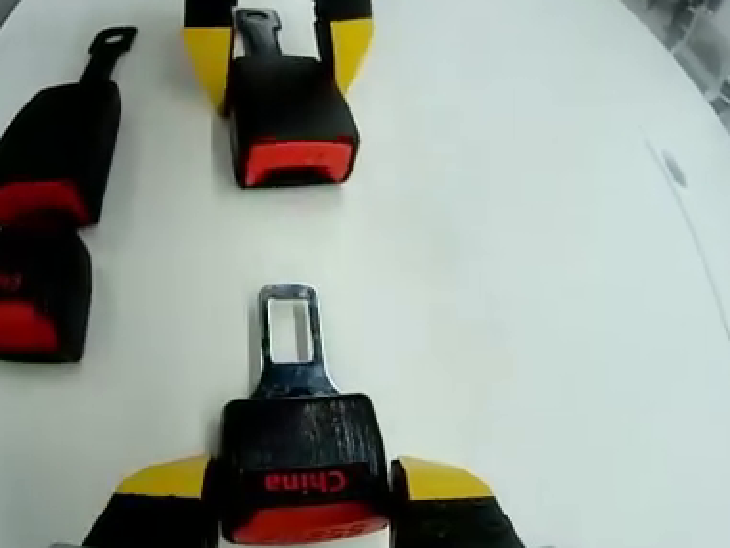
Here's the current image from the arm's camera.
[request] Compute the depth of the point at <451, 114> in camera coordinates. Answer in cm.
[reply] around 24.5 centimeters
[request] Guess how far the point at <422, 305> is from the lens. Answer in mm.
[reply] around 175 millimeters
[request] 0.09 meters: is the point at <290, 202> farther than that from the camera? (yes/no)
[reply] yes
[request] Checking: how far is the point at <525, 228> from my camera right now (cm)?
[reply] around 22.2 centimeters
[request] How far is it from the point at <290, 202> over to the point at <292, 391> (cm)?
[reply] around 8.5 centimeters
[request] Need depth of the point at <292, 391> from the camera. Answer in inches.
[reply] around 5.2 inches
